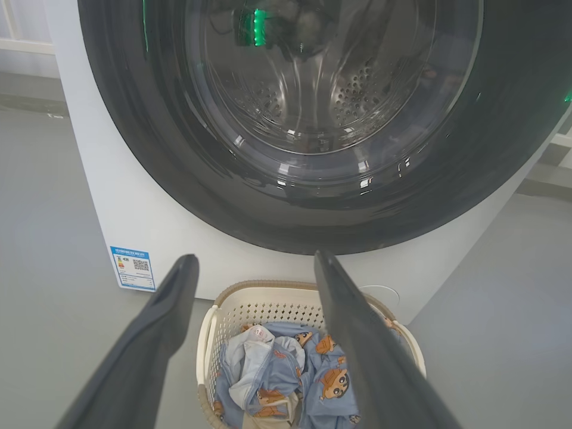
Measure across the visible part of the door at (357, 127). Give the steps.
Real size ≈ 44.0 cm
Endpoints: (117, 127), (553, 127)
Apparent size = 553 - 117 = 436 px
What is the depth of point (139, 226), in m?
0.448
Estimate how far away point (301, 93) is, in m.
0.355
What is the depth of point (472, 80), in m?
0.281
